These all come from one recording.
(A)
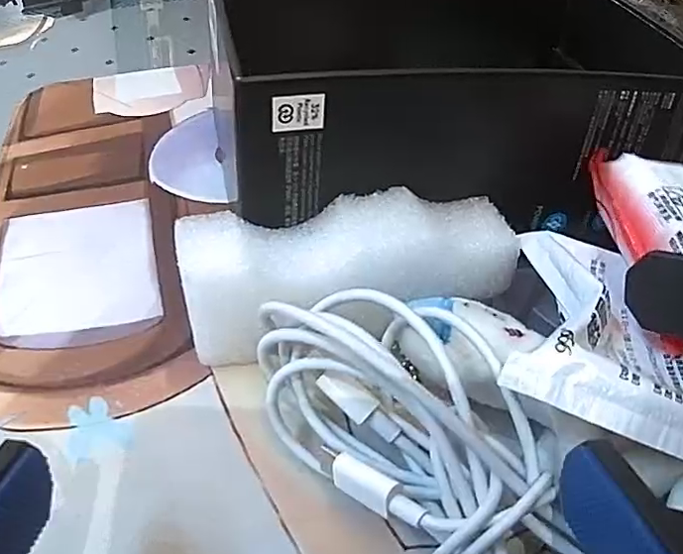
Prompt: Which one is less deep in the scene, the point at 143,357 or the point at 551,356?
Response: the point at 551,356

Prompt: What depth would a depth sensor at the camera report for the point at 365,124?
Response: 152 mm

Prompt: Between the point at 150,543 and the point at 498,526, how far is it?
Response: 79 mm

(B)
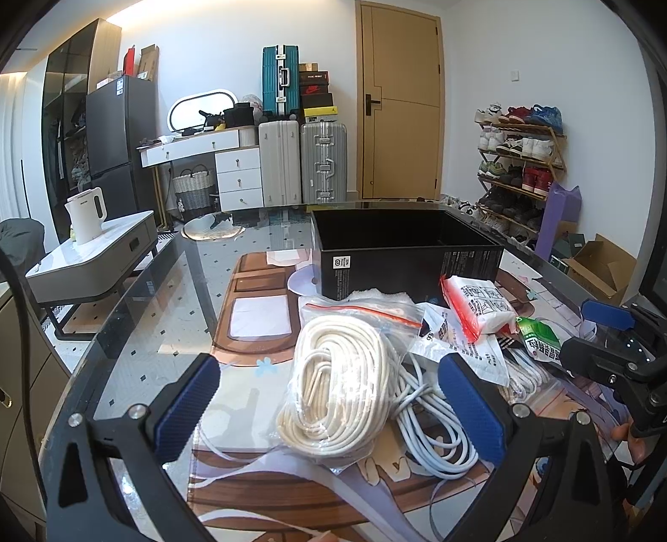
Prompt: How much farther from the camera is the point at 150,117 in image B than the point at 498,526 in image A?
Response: 1479 mm

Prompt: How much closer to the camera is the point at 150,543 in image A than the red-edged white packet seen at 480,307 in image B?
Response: 36 mm

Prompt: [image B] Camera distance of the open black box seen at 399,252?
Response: 201 mm

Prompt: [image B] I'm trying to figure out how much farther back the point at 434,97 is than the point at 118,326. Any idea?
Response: 1871 mm

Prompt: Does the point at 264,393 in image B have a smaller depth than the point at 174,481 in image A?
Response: no

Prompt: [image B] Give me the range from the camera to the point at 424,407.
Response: 142 mm

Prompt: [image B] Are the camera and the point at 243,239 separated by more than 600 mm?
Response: no

